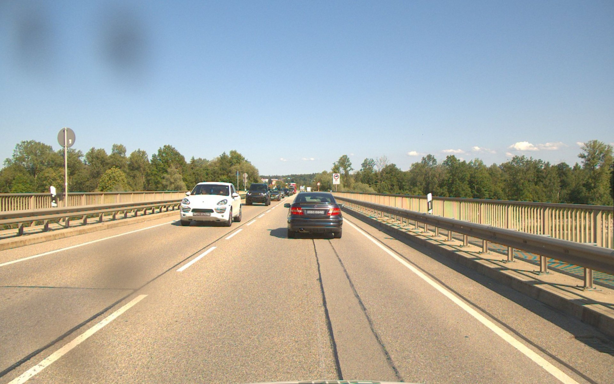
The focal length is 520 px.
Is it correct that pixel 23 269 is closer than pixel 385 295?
No

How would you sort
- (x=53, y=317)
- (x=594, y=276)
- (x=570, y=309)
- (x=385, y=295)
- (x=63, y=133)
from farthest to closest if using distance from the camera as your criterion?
(x=63, y=133) → (x=594, y=276) → (x=385, y=295) → (x=570, y=309) → (x=53, y=317)

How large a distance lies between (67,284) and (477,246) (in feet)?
27.9

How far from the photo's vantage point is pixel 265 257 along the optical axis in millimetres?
11235

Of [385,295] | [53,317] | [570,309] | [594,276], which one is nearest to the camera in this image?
[53,317]

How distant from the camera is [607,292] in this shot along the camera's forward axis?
667cm

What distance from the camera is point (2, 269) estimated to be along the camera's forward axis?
9084mm

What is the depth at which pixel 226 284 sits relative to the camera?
793 cm

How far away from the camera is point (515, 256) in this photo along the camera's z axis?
9.76 meters

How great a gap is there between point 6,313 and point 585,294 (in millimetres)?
7098

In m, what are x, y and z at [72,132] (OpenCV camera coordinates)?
(-7.44, -1.68, 16.01)

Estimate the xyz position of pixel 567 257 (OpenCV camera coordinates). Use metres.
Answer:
(3.49, 0.90, 7.07)

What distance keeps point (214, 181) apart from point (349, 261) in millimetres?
12537

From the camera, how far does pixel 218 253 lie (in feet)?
38.1

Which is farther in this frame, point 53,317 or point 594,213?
point 594,213

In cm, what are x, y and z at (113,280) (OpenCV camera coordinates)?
(-320, 140, 831)

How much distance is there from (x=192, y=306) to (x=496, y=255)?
253 inches

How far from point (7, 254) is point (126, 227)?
7611 mm

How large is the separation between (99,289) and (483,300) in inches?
214

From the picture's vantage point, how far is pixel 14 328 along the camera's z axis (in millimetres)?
5529

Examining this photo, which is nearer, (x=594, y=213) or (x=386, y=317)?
(x=386, y=317)

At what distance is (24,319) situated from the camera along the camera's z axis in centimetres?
590

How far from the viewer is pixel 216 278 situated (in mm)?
8487
